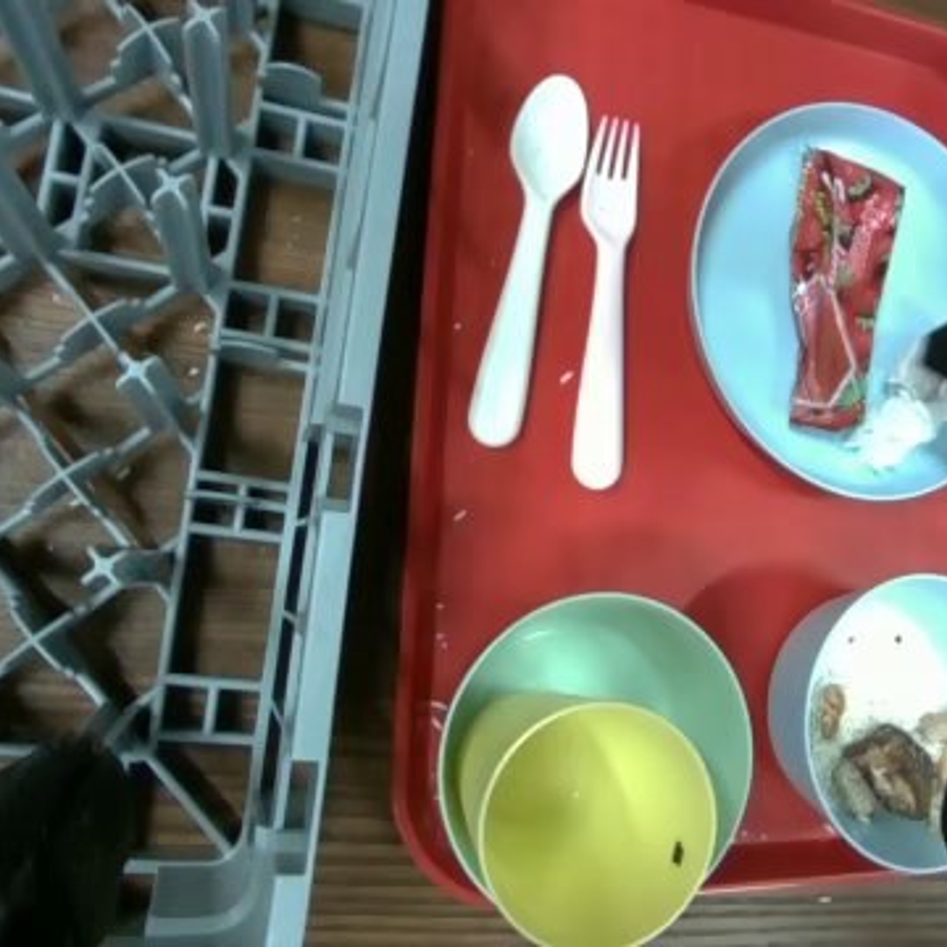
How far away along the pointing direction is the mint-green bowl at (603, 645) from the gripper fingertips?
0.205 metres
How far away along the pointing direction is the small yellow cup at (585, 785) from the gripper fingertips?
0.168 metres
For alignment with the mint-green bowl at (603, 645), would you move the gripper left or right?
right
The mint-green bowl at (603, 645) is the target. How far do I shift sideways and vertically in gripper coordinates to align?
right: 0.026 metres and down: 0.138 metres
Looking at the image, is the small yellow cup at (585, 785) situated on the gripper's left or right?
right
